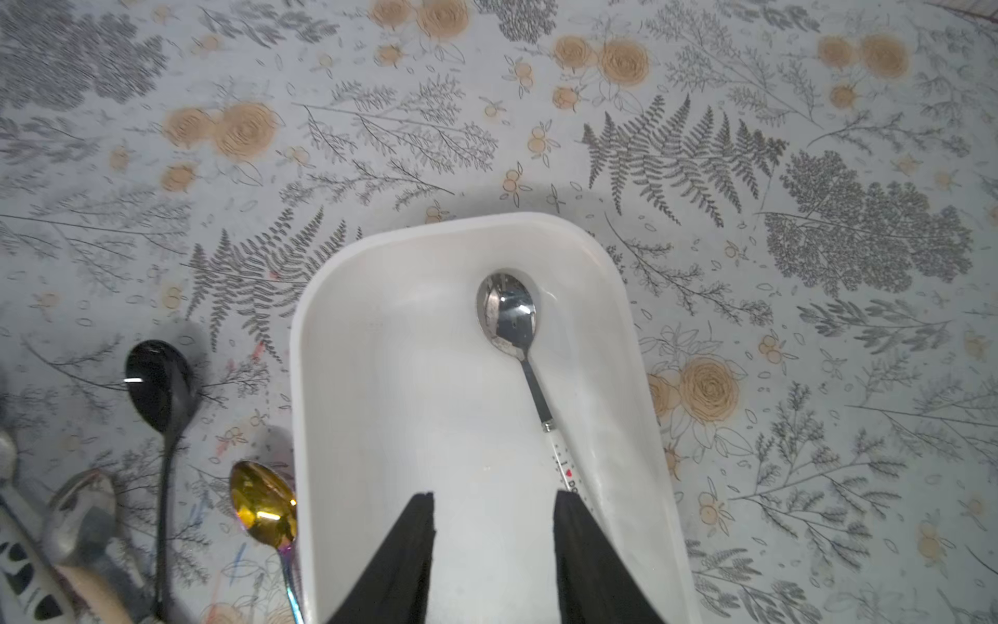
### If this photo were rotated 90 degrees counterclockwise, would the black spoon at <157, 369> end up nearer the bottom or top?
Bottom

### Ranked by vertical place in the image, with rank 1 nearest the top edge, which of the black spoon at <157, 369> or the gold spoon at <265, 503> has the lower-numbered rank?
The black spoon

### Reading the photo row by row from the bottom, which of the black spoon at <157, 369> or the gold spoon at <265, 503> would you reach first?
The gold spoon

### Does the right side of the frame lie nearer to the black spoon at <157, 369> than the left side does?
No

